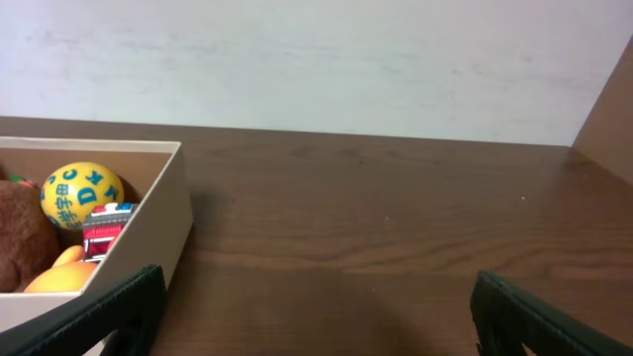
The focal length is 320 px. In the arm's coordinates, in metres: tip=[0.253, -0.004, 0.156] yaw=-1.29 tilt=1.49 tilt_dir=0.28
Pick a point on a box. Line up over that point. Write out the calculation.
Box: at (145, 162)
Where the gripper would land: below the picture
Gap right in the picture ≈ -0.170 m
Gap up in the picture ≈ 0.219 m
Picture right, in the arm's axes = (cos(yaw), sin(yaw)) = (cos(-1.29), sin(-1.29)) = (0.277, -0.961)
Picture up, in the arm's axes = (-sin(yaw), cos(yaw)) = (0.961, 0.277)
Move = gap right × picture right + gap up × picture up = -0.170 × (0.277, -0.961) + 0.219 × (0.961, 0.277) = (0.163, 0.224) m
Target = tip + move = (0.253, -0.004) + (0.163, 0.224) = (0.416, 0.220) m
Distance to move = √(0.163² + 0.224²) = 0.277 m
Lined up already (within 0.02 m)? 0.277 ≥ 0.02, so no
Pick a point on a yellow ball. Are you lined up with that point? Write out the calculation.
Yellow ball: at (82, 187)
Where the gripper would land: below the picture
Gap right in the picture ≈ -0.199 m
Gap up in the picture ≈ 0.166 m
Picture right, in the arm's axes = (cos(yaw), sin(yaw)) = (cos(-1.29), sin(-1.29)) = (0.277, -0.961)
Picture up, in the arm's axes = (-sin(yaw), cos(yaw)) = (0.961, 0.277)
Move = gap right × picture right + gap up × picture up = -0.199 × (0.277, -0.961) + 0.166 × (0.961, 0.277) = (0.104, 0.237) m
Target = tip + move = (0.253, -0.004) + (0.104, 0.237) = (0.357, 0.233) m
Distance to move = √(0.104² + 0.237²) = 0.259 m
Lined up (within 0.02 m)? 0.259 ≥ 0.02, so no
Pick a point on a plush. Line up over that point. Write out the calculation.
Plush: at (30, 243)
Where the gripper would land: below the picture
Gap right in the picture ≈ -0.222 m
Gap up in the picture ≈ 0.123 m
Picture right, in the arm's axes = (cos(yaw), sin(yaw)) = (cos(-1.29), sin(-1.29)) = (0.277, -0.961)
Picture up, in the arm's axes = (-sin(yaw), cos(yaw)) = (0.961, 0.277)
Move = gap right × picture right + gap up × picture up = -0.222 × (0.277, -0.961) + 0.123 × (0.961, 0.277) = (0.057, 0.247) m
Target = tip + move = (0.253, -0.004) + (0.057, 0.247) = (0.310, 0.243) m
Distance to move = √(0.057² + 0.247²) = 0.253 m
Lined up already (within 0.02 m)? 0.253 ≥ 0.02, so no
